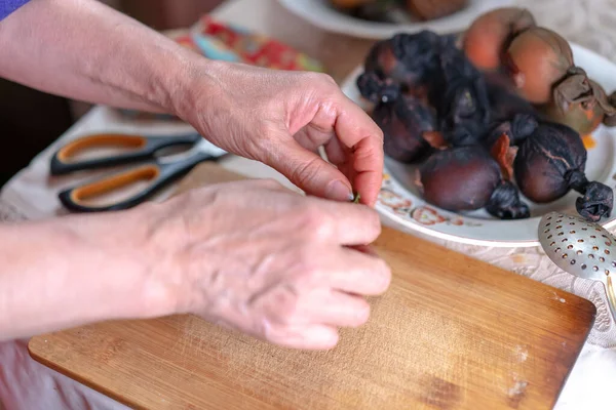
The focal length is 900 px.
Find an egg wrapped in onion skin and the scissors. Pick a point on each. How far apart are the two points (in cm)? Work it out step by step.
Egg wrapped in onion skin: pixel (469, 183), depth ≈ 62.8 cm
Scissors: pixel (123, 178), depth ≈ 69.9 cm
Gap in the image plane ≈ 25.5 cm
Depth gap = 69.9 − 62.8 = 7.1 cm
Straight-line distance = √(gap in the image plane² + depth gap²) = √(25.5² + 7.1²) = 26.5 cm
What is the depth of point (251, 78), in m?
0.60
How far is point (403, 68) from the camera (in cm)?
70.1
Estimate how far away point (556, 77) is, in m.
0.67
